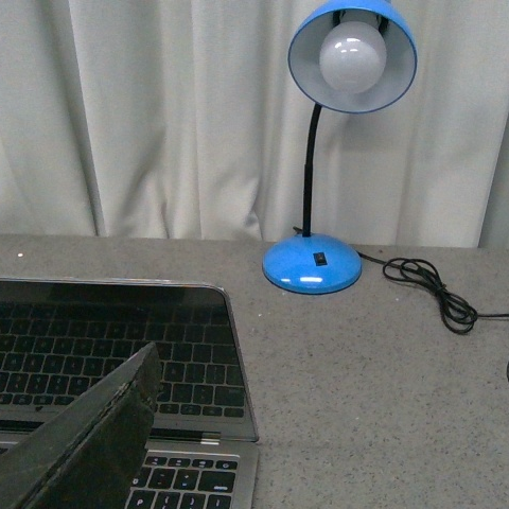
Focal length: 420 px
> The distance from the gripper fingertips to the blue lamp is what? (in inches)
My estimate: 13.0 inches.
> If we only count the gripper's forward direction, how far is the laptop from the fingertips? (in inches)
It's 5.8 inches.
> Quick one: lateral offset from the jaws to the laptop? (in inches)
Maybe 3.1 inches left.
